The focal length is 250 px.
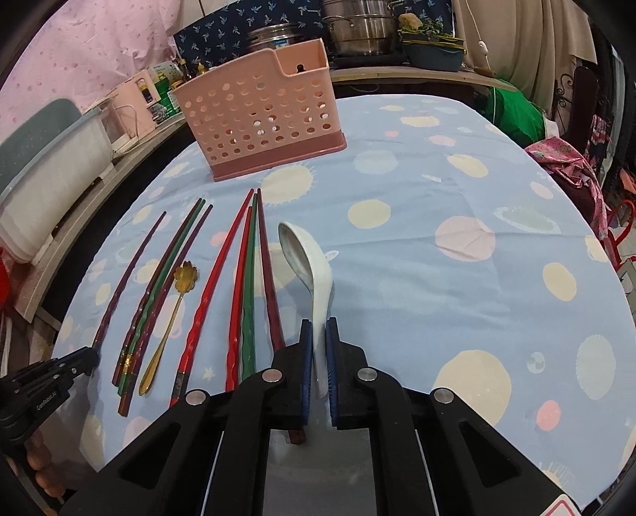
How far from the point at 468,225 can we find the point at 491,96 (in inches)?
36.33

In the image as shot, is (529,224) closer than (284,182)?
Yes

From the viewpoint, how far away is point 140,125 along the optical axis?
570 mm

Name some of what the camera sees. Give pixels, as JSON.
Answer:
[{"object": "white ceramic soup spoon", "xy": [312, 278]}]

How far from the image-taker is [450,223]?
168 mm

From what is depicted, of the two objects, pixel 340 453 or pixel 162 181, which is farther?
pixel 162 181

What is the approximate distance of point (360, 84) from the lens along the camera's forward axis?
63.0cm

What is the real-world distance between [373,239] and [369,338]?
7.6cm

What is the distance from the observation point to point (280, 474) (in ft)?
0.302

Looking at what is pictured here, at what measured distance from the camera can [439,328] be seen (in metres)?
0.125

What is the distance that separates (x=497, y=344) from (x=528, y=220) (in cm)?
12.3

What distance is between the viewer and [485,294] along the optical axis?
12.8 centimetres

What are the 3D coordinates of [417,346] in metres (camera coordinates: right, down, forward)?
(0.053, 0.043, 0.122)

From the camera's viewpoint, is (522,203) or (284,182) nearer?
(522,203)

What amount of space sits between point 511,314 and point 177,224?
335 mm

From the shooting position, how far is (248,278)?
6.86 inches

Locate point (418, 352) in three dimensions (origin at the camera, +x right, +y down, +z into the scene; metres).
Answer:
(0.053, 0.046, 0.120)

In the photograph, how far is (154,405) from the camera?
12.5 cm
